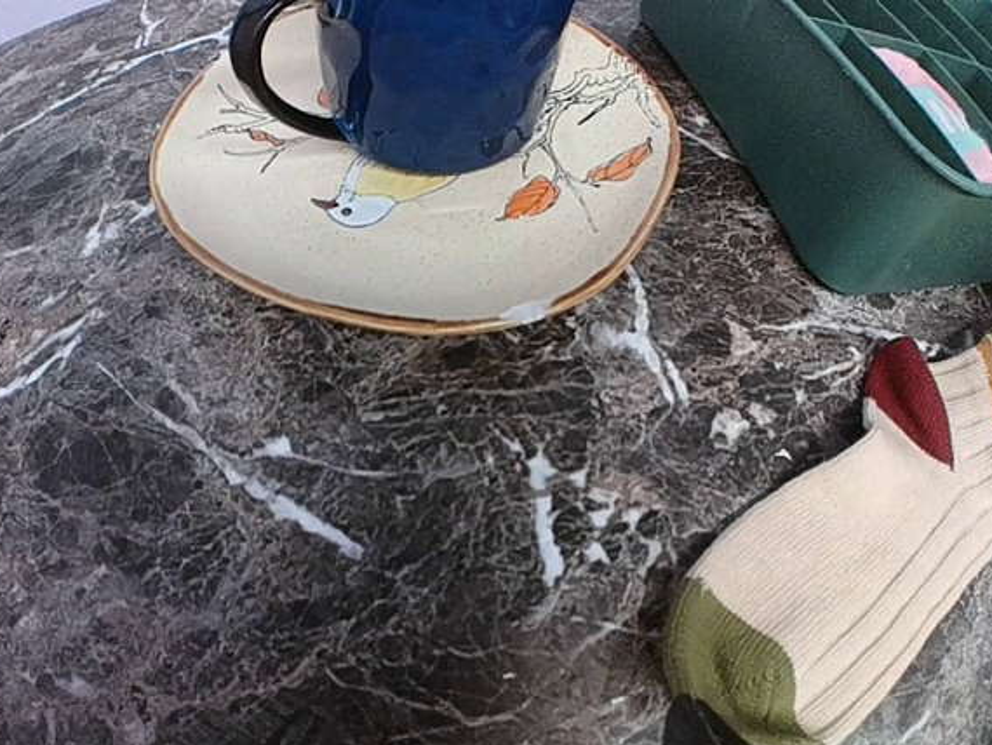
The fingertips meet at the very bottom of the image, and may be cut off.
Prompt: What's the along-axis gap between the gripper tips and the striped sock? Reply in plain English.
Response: Looking down the gripper's axis, the fingertips are behind the striped sock by 67 mm.

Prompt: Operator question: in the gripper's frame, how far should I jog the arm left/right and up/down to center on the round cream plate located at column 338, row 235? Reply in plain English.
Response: The in-plane displacement from the gripper axis to the round cream plate located at column 338, row 235 amounts to 53 mm to the left and 63 mm up.

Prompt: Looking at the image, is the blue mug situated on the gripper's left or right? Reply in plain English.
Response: With the gripper as reference, the blue mug sits to the left.

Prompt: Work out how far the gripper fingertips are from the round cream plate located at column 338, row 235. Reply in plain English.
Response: Measured from the fingertips, the round cream plate is 161 mm away.

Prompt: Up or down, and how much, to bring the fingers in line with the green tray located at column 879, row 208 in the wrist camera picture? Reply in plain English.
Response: In the tool frame, the up-or-down offset from the tool line to the green tray is 83 mm up.

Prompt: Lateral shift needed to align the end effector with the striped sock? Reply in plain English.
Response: Laterally, the striped sock lies away from the gripper tips by 105 mm to the right.

